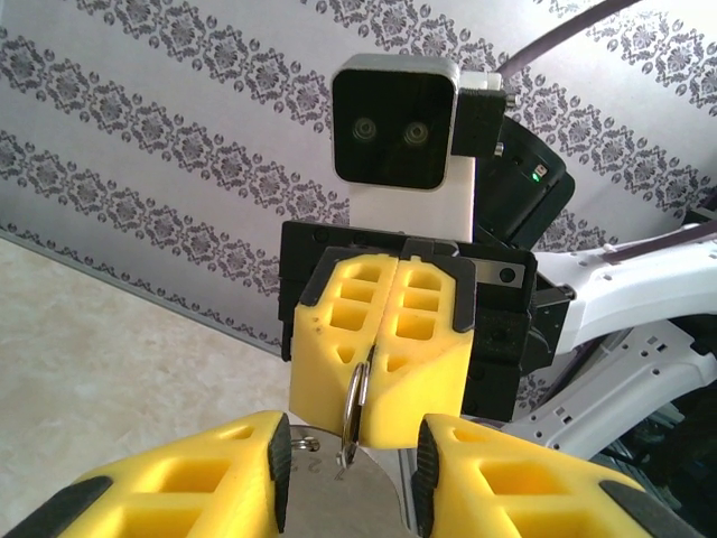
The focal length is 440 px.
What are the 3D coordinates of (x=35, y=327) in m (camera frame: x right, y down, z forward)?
(-0.352, 0.061, 0.486)

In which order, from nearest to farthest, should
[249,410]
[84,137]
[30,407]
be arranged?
1. [30,407]
2. [249,410]
3. [84,137]

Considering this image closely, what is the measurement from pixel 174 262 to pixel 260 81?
12.07 inches

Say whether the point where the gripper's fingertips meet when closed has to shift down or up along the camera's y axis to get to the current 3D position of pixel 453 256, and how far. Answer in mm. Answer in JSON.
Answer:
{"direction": "up", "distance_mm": 40}

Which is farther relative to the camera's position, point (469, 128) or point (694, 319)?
point (694, 319)

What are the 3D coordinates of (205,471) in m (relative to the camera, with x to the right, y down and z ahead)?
(-0.024, 0.033, 0.073)

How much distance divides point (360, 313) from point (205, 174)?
1.896 feet

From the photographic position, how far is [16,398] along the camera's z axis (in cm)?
40.6

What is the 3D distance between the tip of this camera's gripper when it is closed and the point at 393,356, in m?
0.024

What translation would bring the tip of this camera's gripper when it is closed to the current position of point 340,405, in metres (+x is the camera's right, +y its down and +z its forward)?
(-0.003, -0.002, 0.012)

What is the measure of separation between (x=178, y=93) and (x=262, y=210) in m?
0.193

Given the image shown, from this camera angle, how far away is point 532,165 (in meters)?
0.228

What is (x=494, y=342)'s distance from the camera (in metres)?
0.173

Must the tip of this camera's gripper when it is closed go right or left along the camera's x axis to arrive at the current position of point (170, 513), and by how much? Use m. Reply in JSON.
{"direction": "left", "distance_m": 0.025}

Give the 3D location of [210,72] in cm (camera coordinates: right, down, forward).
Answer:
(-18.9, -26.8, 58.7)

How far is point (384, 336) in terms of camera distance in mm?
116

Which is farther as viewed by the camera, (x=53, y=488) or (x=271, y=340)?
(x=271, y=340)

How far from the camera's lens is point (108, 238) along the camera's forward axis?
679 millimetres

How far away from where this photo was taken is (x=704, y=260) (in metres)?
0.324

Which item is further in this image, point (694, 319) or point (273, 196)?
point (273, 196)

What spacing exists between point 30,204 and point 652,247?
789mm

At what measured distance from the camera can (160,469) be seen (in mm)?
68

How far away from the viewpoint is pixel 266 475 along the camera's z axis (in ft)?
0.237

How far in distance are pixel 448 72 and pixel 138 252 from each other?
2.157ft

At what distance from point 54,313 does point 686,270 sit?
2.066 feet

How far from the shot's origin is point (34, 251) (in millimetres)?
600

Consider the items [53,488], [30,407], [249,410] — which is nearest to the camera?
[53,488]
